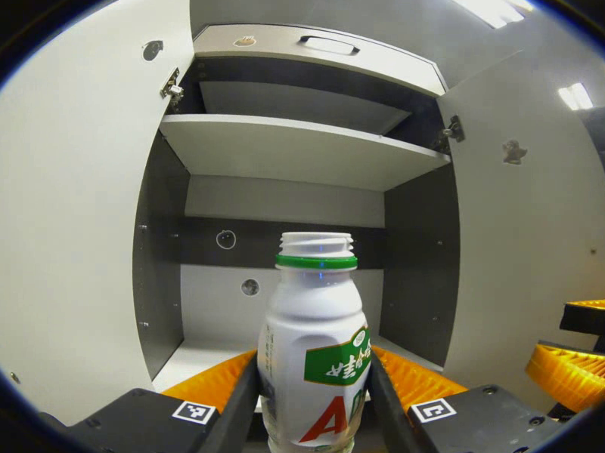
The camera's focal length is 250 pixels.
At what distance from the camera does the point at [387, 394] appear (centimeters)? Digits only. 7.5
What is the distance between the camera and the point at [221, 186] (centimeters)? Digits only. 55.6
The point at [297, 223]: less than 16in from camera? no
